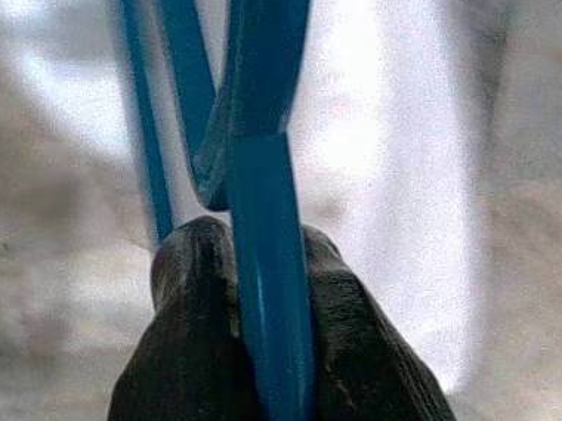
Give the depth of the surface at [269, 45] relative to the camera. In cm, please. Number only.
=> 6.1
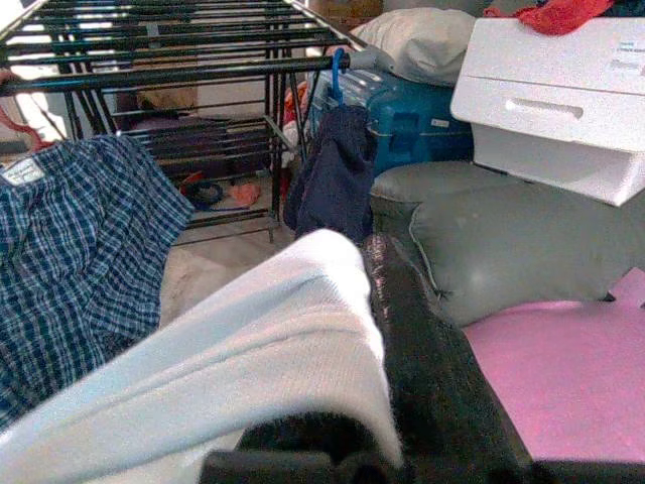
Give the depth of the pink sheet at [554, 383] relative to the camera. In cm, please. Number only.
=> 54.7
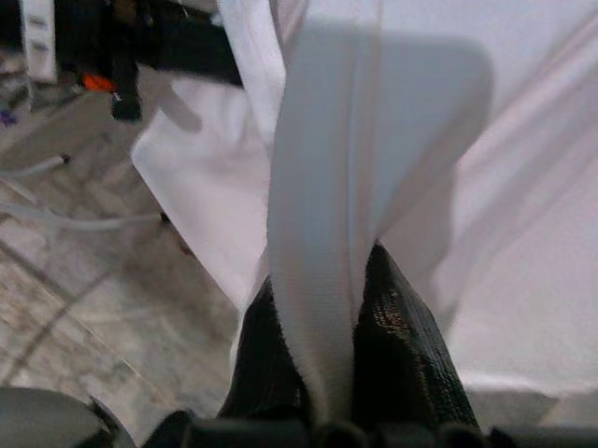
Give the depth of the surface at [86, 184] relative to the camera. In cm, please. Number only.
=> 111.8
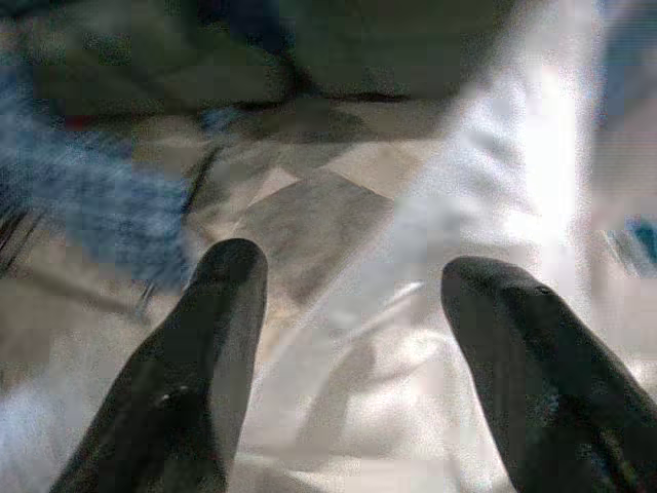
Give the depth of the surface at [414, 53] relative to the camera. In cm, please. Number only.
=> 85.4
